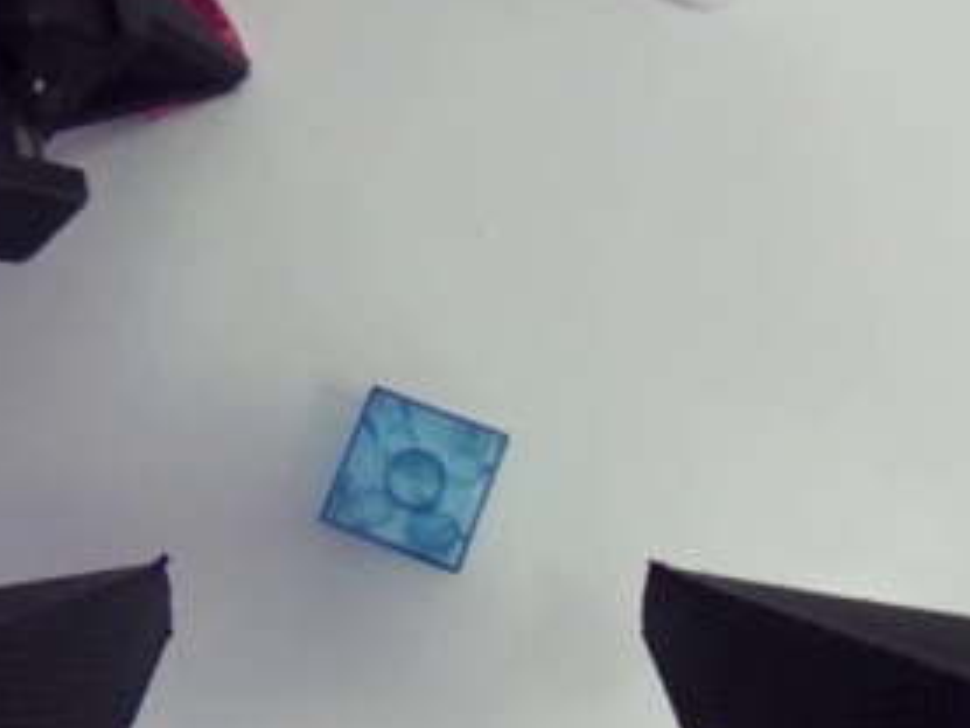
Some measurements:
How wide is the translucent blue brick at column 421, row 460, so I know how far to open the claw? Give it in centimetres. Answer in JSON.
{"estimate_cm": 3.1}
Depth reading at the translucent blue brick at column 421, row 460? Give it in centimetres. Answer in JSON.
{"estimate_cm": 16.9}
